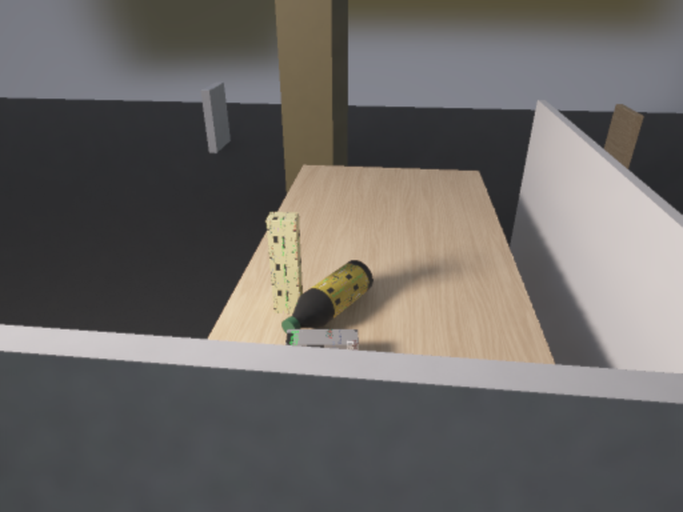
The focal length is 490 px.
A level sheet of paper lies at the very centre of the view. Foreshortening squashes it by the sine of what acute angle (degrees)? 29°
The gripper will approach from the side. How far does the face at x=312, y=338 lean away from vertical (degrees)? 88°
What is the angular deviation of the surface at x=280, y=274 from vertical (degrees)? 0°
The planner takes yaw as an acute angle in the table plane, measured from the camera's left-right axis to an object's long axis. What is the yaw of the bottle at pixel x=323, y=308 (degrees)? 54°
